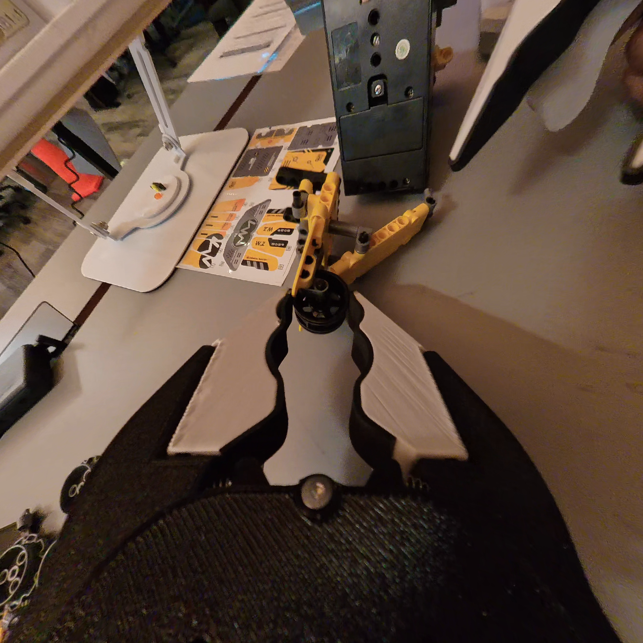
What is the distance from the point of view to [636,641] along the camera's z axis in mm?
91

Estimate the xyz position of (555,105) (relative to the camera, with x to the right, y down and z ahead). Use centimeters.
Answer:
(10.4, -9.6, 12.0)

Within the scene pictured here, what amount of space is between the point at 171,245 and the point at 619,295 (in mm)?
341

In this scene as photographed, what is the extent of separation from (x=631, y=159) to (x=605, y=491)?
12.1 cm

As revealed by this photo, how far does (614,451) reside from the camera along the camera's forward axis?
111 mm

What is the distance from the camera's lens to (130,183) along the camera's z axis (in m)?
0.380

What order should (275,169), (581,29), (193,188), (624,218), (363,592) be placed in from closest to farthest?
(363,592)
(581,29)
(624,218)
(275,169)
(193,188)

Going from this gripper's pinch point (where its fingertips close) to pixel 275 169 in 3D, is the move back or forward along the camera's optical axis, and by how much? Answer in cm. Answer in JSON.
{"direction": "forward", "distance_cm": 12.0}

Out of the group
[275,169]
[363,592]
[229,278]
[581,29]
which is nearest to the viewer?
[363,592]

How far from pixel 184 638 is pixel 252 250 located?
0.756 ft

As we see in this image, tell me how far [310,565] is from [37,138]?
0.274 meters

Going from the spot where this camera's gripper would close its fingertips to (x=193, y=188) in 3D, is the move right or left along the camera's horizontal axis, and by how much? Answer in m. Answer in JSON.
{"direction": "left", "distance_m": 0.146}

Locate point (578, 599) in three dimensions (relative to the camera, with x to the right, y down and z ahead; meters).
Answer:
(0.041, 0.044, 0.043)

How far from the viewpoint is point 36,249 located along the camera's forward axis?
2.282 metres

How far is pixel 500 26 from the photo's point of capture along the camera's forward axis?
0.199 metres

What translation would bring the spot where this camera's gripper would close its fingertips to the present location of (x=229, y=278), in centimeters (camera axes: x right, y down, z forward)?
(-8.0, -2.3, 8.2)

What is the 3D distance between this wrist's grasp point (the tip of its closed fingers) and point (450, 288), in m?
0.078

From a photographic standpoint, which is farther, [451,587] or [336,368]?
[336,368]

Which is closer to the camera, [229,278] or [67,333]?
[229,278]

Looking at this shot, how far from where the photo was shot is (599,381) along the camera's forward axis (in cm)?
12.1

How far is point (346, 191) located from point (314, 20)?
0.104 m

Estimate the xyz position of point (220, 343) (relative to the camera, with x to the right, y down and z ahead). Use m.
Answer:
(-0.036, 0.008, 0.097)

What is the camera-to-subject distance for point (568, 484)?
112mm

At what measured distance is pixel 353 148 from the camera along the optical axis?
0.591 ft

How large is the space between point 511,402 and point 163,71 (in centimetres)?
429.8

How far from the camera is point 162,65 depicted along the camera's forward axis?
3016 mm

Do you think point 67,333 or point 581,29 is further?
point 67,333
